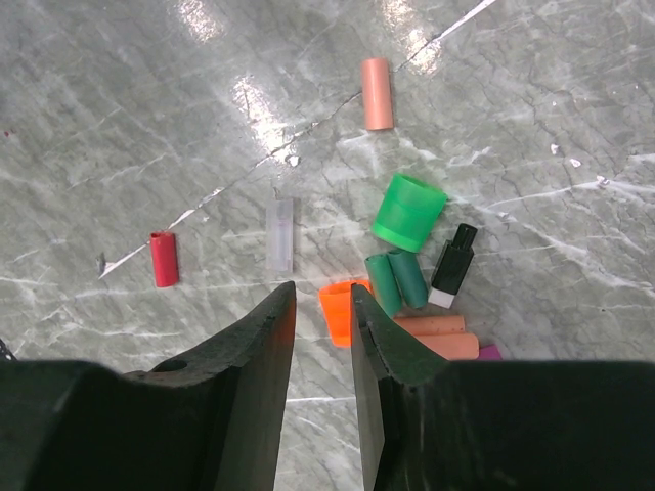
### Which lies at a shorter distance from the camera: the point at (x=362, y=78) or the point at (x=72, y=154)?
The point at (x=362, y=78), by the look of it.

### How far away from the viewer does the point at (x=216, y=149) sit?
It's 0.210 meters away.

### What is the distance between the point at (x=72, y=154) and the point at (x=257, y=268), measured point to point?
That's roughly 0.126 meters.

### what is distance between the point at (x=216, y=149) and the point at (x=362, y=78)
Around 0.084 meters, point to point.

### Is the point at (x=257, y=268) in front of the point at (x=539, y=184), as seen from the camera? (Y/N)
N

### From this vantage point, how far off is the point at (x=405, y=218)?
0.186 meters or so.

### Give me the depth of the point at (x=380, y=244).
Its depth is about 0.206 meters.

